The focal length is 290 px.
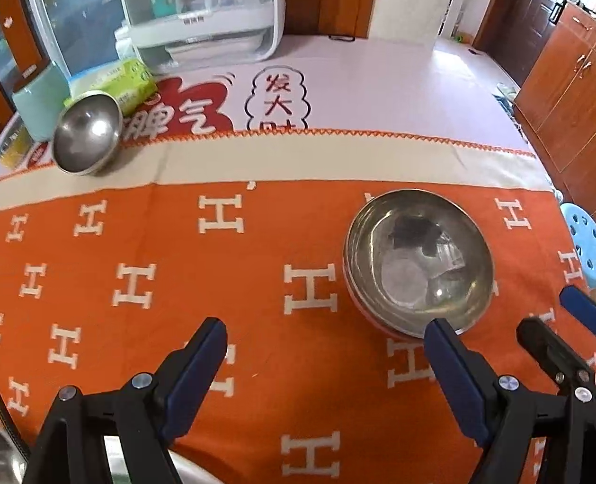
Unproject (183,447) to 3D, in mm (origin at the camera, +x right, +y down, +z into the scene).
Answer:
(-101, 172, 188)

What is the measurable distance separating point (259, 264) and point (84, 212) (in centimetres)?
24.0

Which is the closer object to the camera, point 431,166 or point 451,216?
point 451,216

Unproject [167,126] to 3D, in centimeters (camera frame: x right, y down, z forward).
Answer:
(-18.3, -15.9, 35.3)

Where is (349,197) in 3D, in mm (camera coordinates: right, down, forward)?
(53, -47, 298)

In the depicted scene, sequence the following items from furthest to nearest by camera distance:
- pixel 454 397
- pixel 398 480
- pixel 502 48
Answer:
pixel 502 48 > pixel 398 480 > pixel 454 397

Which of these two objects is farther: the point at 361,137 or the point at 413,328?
the point at 361,137

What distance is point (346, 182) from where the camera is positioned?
1.004 feet

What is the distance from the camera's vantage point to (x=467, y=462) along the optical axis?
174 millimetres

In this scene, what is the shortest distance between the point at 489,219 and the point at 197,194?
0.333m

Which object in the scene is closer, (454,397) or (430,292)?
(454,397)

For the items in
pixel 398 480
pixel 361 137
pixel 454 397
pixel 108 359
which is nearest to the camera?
pixel 454 397

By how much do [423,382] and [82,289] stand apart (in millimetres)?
350

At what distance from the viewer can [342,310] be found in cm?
24.5

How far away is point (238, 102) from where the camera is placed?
1.220ft

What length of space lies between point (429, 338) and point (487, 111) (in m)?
0.474

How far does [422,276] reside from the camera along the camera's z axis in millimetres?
226

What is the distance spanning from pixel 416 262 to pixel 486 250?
0.198 ft

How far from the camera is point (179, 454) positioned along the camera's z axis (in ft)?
0.605

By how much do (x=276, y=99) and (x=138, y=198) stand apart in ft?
0.742

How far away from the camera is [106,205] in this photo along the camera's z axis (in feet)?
0.963

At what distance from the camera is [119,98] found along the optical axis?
330 millimetres

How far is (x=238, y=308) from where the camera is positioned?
0.246m
